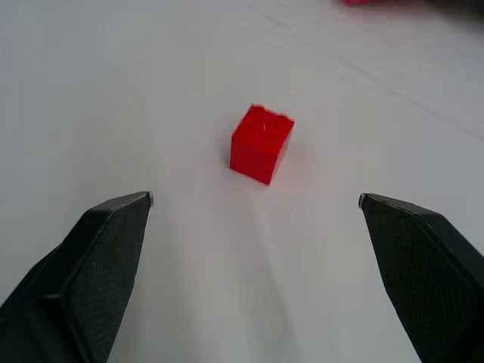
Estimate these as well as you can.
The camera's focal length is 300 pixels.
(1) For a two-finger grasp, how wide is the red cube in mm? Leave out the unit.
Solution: 33
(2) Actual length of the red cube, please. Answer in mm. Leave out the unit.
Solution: 47
